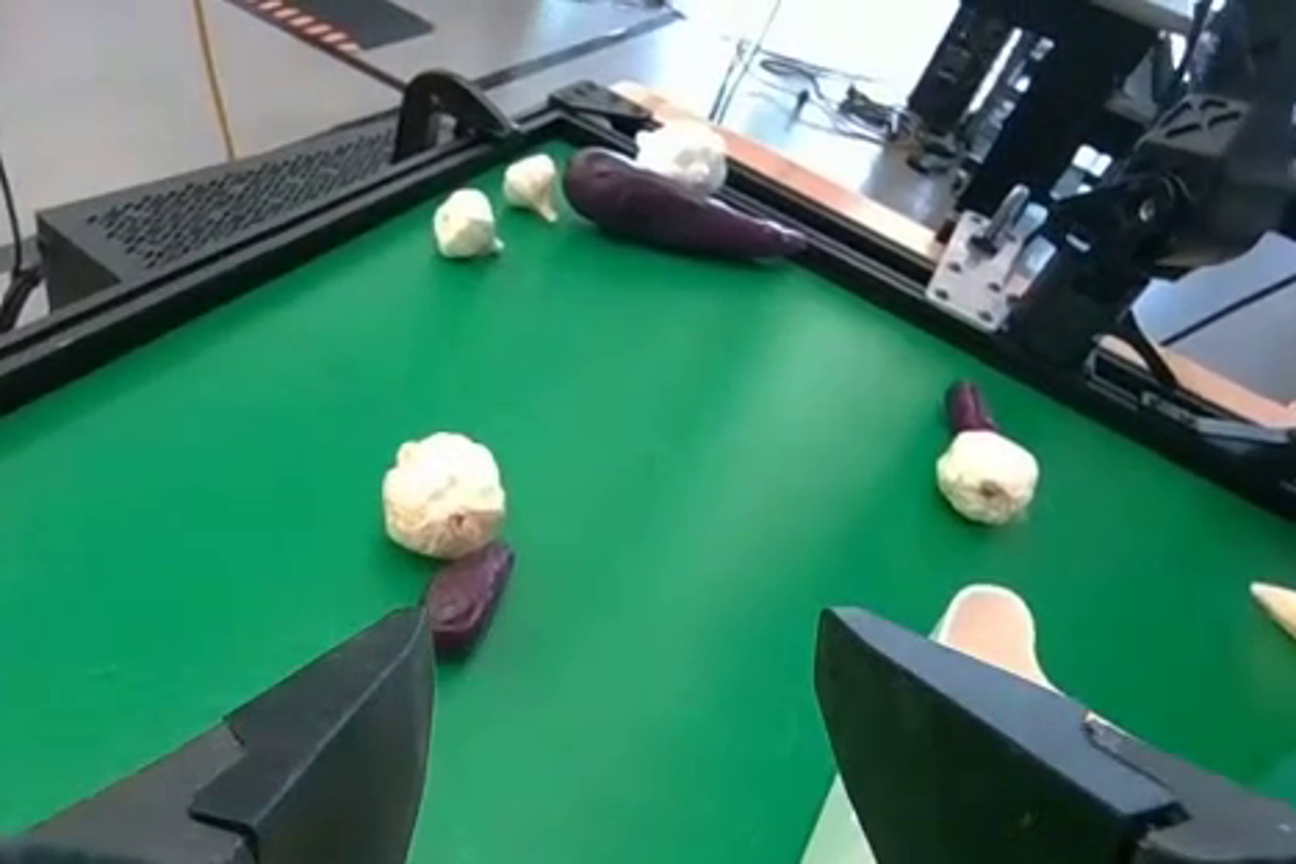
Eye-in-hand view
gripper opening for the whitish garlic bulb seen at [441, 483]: 4.3 cm
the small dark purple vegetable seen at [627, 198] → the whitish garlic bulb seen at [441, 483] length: 29.8 cm
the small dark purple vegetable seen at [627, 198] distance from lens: 54.4 cm
